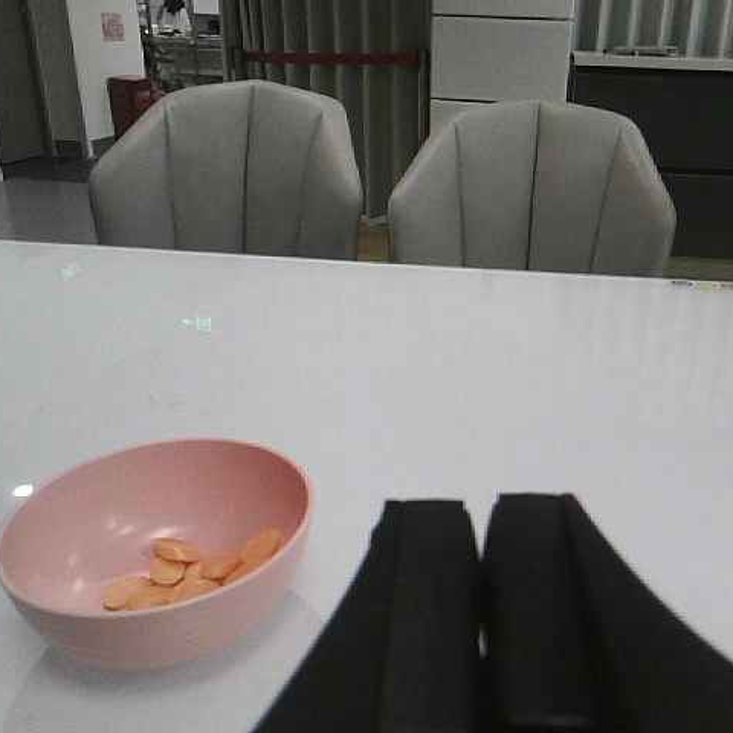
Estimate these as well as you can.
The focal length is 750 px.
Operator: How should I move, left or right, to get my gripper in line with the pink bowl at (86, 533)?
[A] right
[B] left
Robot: B
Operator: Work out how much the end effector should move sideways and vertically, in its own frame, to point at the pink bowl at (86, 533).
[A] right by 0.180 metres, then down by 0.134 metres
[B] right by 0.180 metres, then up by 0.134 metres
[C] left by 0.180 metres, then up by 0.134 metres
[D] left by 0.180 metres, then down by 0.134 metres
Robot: D
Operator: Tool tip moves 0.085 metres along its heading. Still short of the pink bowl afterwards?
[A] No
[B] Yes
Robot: B
